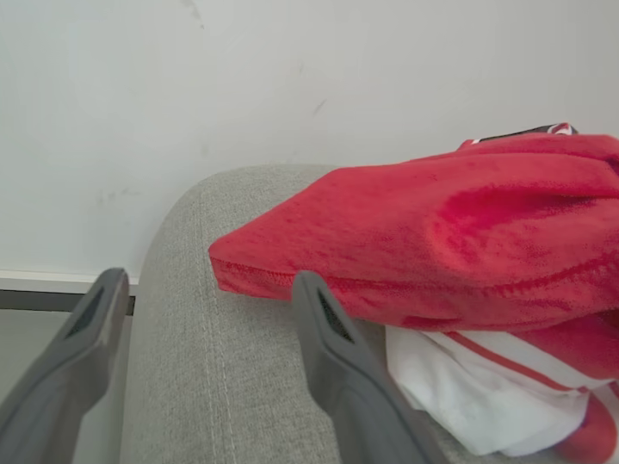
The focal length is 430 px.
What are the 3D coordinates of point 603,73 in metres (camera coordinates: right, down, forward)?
(0.328, -0.179, 0.554)

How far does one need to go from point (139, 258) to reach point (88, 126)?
0.19 meters

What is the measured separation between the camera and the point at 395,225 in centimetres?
15.7

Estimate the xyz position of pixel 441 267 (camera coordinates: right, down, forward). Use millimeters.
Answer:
(41, 11, 147)

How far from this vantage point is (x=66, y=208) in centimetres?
47.5

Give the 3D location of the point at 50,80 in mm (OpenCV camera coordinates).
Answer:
(-264, -158, 392)

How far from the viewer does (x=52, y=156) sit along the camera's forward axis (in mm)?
434

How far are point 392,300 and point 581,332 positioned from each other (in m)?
0.06

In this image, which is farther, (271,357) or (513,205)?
(271,357)

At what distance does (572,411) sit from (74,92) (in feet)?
1.52

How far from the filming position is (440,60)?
503 mm

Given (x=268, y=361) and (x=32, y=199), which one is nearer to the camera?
(x=268, y=361)

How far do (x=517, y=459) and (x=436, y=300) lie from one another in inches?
3.01

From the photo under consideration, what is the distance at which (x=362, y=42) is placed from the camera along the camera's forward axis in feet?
1.54

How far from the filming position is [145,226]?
522mm

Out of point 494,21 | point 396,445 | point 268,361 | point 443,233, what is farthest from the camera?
point 494,21

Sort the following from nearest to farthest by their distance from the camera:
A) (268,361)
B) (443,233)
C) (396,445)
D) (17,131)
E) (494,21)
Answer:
(396,445) < (443,233) < (268,361) < (17,131) < (494,21)

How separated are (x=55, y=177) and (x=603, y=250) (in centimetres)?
49.6

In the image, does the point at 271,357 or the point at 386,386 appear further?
the point at 271,357

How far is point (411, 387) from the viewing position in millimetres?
176

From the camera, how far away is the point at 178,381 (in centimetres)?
20.6

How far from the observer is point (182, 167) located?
49.1cm

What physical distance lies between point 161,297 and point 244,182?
121 mm
